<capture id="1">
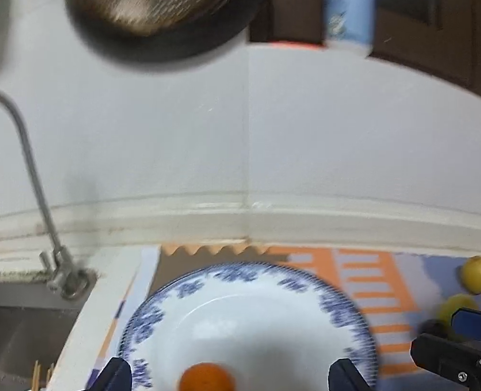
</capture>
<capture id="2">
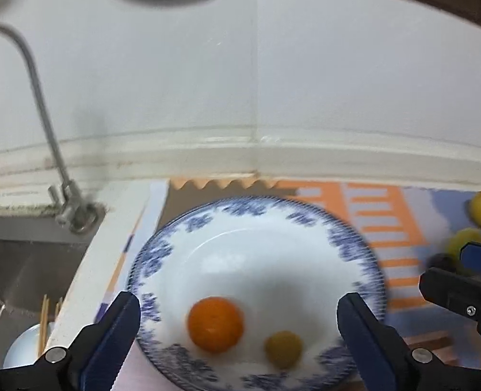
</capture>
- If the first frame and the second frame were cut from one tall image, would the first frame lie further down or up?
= up
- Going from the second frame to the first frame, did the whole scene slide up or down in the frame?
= down
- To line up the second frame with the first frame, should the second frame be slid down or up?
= down
